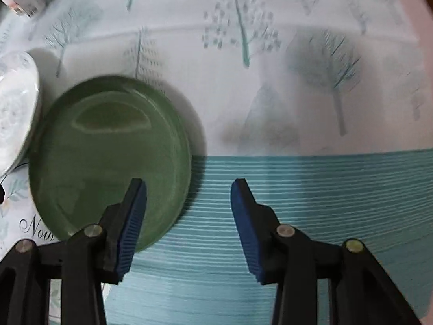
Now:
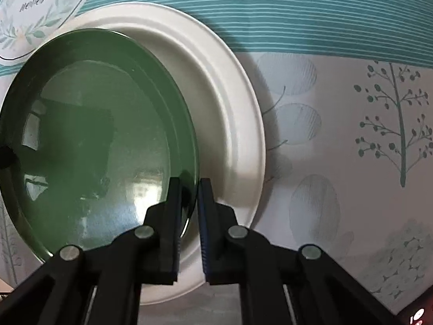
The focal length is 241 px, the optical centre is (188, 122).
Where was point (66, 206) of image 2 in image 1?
out of view
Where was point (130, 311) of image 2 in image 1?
on the gripper
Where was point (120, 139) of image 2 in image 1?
out of view
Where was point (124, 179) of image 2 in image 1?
out of view
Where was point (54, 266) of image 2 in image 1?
on the gripper
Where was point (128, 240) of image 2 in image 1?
on the gripper
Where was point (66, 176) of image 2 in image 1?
out of view
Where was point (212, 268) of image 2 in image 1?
on the gripper
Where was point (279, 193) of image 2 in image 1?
out of view
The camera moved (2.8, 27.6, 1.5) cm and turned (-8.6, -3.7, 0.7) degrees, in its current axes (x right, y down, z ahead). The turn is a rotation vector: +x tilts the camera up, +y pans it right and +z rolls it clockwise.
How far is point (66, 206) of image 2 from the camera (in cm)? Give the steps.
In image 1: out of view, so can't triangulate
Depth ≈ 15.2 cm
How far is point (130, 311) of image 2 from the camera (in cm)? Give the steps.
In image 1: it moves with the camera, so can't triangulate
Depth ≈ 4.6 cm
